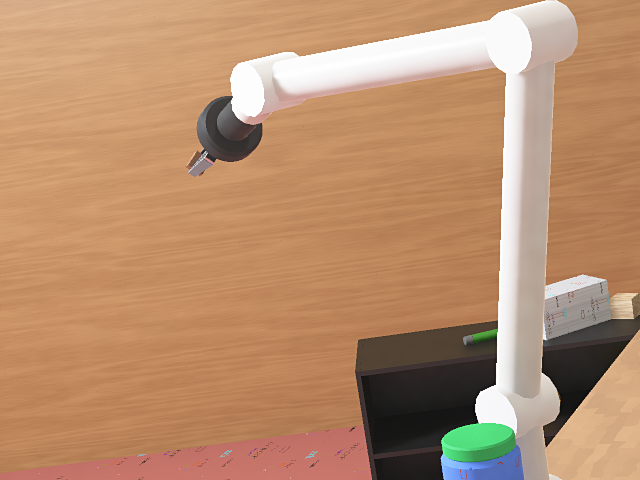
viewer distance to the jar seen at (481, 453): 161 cm
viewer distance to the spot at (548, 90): 161 cm
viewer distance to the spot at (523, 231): 166 cm
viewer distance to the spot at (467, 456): 161 cm
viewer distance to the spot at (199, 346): 477 cm
